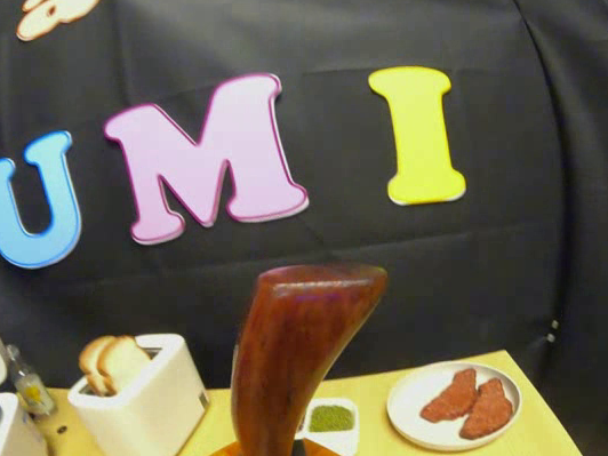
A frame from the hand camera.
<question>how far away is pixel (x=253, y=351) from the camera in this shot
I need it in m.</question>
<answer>0.09 meters.</answer>
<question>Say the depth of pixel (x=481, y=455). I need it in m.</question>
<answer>0.33 meters.</answer>
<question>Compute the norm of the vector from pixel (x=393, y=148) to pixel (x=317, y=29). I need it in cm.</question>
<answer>31 centimeters.</answer>
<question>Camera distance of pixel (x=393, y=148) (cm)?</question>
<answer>65 centimeters.</answer>
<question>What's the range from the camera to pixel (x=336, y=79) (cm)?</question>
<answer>63 centimeters.</answer>
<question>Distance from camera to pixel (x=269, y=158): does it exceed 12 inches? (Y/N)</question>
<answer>Y.</answer>
